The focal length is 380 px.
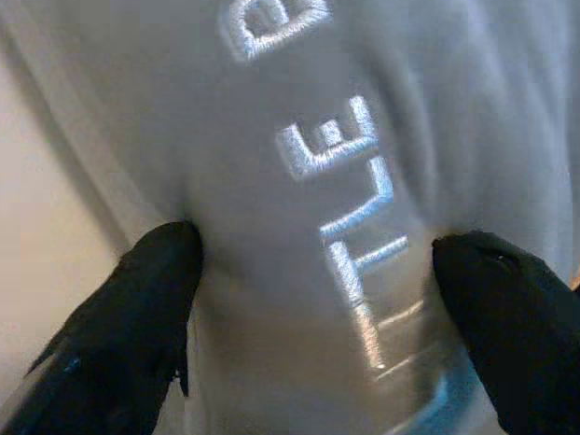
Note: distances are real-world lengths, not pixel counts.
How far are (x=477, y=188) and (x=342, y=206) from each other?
3.8cm

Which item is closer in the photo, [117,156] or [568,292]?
[568,292]

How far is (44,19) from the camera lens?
0.286 feet

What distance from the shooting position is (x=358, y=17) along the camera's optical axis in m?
0.080

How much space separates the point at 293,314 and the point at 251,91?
0.051 metres

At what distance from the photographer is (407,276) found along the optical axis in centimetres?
9.4

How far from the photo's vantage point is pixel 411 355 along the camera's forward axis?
0.095 metres

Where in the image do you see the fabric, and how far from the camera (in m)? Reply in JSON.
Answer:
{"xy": [317, 180], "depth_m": 0.085}

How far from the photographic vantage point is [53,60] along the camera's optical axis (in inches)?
3.56

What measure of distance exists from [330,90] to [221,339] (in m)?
0.067

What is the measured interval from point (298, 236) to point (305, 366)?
33 millimetres

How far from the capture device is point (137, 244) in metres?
0.087

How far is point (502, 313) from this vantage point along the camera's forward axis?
7.2 centimetres

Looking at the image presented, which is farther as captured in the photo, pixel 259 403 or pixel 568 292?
pixel 259 403

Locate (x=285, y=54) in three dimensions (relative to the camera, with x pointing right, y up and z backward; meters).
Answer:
(-0.001, 0.034, -0.080)

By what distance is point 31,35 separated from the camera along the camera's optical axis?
0.091 m

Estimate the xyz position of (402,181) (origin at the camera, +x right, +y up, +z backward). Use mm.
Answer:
(27, 8, -91)

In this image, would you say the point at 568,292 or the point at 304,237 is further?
the point at 304,237
